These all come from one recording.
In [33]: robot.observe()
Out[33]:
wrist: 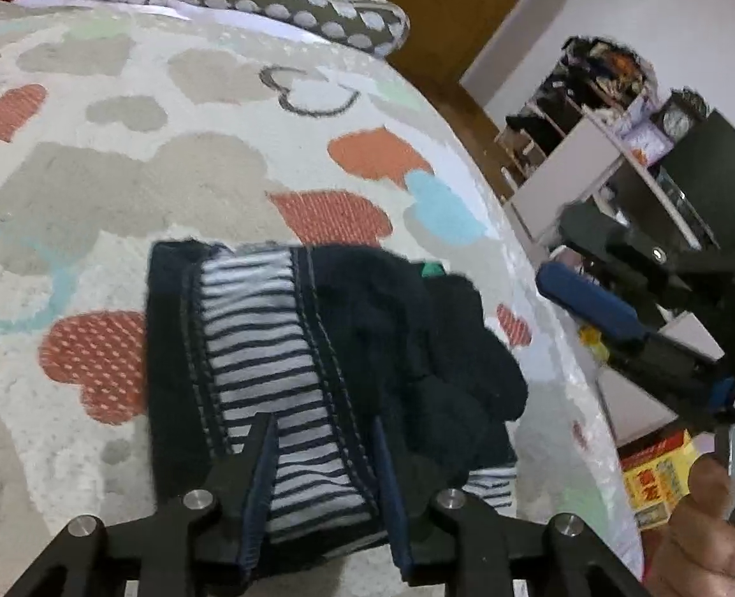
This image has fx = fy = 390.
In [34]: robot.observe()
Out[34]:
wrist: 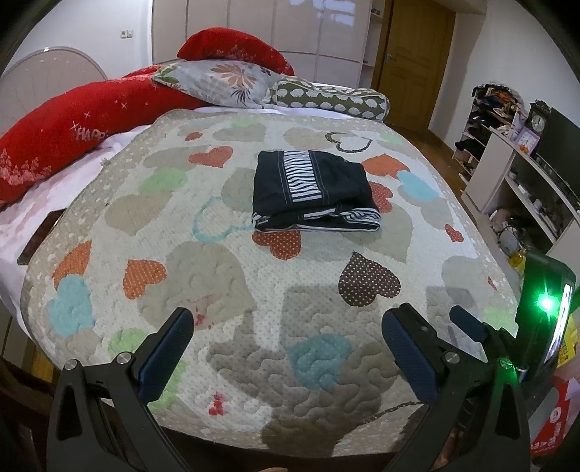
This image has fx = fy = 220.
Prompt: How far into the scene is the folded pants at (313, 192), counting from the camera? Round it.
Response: 0.25 m.

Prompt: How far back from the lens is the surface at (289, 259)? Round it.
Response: 0.25 m.

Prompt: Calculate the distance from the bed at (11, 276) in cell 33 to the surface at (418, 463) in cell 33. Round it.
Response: 0.21 m.

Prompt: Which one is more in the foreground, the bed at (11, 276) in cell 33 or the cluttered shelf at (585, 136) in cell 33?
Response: The bed.

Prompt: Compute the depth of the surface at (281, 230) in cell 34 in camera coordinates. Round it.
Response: 0.28 m.

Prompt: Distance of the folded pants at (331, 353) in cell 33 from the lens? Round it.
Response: 0.13 m.

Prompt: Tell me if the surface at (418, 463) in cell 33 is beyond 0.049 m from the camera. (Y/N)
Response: Y.

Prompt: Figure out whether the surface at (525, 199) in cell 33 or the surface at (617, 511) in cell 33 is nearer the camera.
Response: The surface at (617, 511) in cell 33.

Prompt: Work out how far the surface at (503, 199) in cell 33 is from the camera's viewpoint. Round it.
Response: 1.92 m.

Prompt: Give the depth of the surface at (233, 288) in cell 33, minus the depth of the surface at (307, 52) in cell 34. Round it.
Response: -1.32 m.

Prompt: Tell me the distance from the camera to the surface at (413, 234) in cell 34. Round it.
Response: 0.29 m.

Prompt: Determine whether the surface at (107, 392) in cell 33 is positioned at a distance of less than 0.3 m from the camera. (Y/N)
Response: Y.

